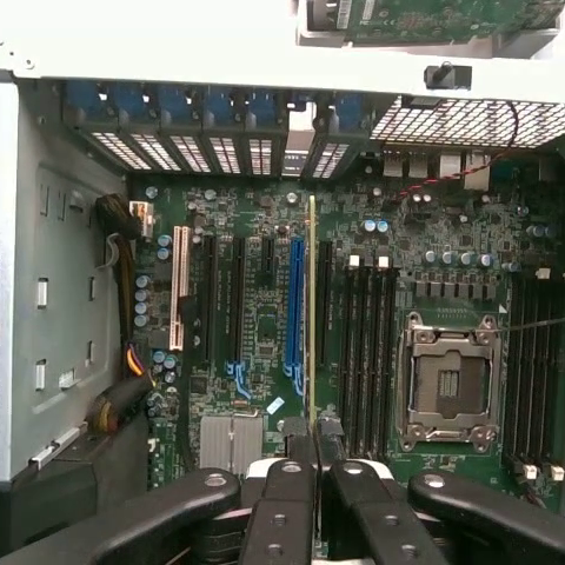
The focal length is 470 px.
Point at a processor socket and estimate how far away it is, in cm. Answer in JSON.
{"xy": [447, 367], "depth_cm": 33.8}
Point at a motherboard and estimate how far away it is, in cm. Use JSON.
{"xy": [357, 303], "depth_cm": 33.6}
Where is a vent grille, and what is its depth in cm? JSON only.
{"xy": [451, 123], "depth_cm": 26.0}
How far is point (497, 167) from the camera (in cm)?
33.0
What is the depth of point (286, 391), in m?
0.34
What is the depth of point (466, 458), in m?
0.34
